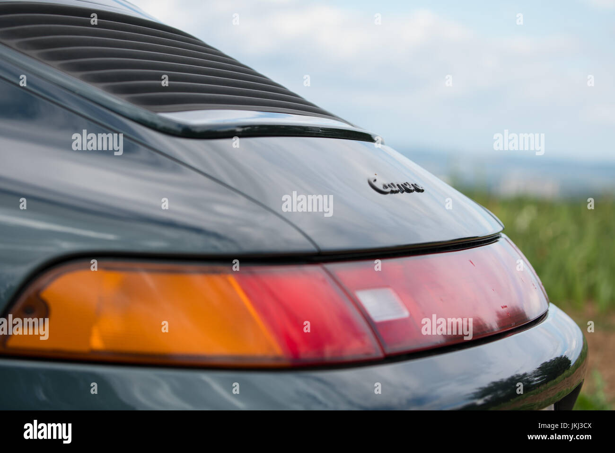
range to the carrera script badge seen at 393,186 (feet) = 5.2
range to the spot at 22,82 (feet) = 4.6
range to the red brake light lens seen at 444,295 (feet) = 4.7
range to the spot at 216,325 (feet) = 4.1
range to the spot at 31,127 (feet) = 4.5
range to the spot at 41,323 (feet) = 4.1
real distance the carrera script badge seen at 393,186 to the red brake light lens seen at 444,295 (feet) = 0.9
